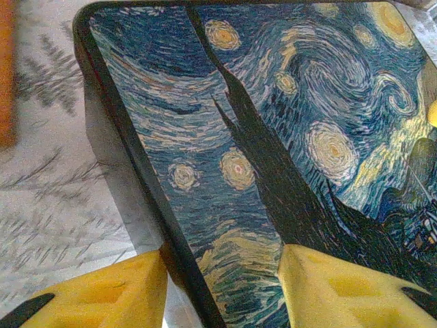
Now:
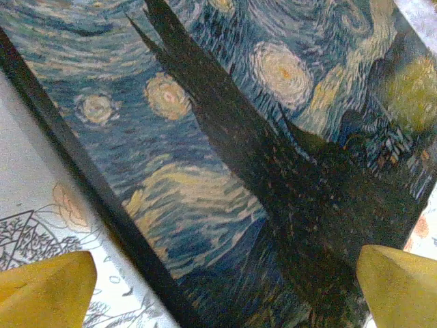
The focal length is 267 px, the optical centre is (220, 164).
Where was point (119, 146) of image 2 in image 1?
moved
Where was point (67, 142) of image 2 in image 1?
moved
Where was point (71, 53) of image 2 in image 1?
moved
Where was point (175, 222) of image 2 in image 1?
moved
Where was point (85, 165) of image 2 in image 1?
moved
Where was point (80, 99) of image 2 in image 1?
moved
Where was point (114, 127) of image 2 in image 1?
moved
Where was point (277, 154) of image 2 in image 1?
moved
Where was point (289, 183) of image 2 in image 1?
moved
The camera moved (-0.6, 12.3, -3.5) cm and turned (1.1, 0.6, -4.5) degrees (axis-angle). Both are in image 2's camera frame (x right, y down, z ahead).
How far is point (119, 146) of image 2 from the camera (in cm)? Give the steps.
Match in image 1: it moved, so can't triangulate
Depth by eye ≈ 7.1 cm
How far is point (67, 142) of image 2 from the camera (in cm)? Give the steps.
Match in image 1: it moved, so can't triangulate
Depth by eye ≈ 6.6 cm
